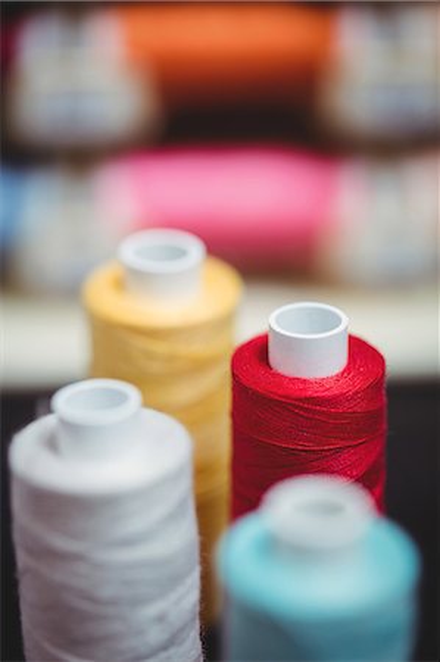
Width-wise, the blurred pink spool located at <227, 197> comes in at 0.044 metres.
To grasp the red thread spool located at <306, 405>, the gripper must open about 0.033 metres.
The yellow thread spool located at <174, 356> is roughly 0.035 metres across.
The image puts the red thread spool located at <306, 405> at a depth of 0.439 metres.
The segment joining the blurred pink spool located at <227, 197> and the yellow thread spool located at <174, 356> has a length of 0.347 metres.
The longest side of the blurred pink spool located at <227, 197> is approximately 0.096 metres.
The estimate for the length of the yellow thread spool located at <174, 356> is 0.093 metres.
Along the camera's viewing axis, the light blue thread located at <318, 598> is 0.360 metres out.
